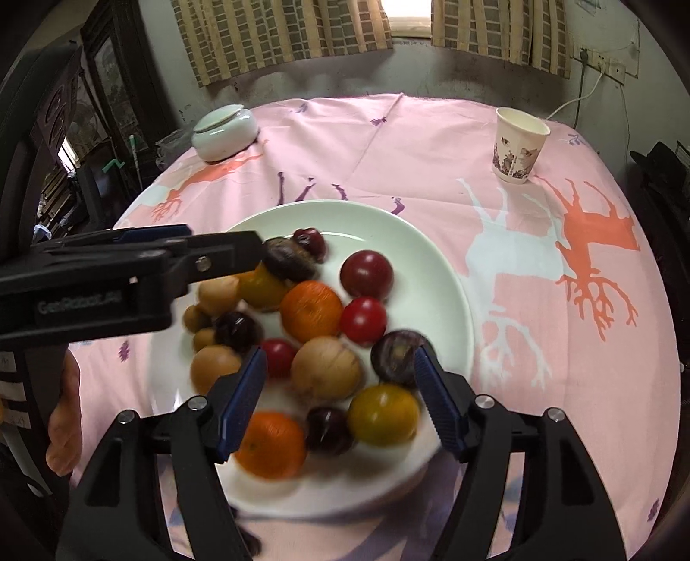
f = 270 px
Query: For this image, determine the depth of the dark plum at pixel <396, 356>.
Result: 15.5 cm
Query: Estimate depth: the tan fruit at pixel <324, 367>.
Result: 14.5 cm
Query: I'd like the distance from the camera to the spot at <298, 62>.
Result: 80.3 cm
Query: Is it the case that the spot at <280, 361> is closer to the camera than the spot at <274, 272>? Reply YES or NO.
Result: YES
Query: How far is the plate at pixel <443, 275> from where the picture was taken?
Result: 18.0 cm
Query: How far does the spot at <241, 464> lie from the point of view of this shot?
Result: 12.1 cm
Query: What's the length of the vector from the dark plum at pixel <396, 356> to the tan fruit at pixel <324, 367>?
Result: 4.4 cm
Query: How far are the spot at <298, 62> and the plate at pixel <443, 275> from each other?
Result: 112.2 cm
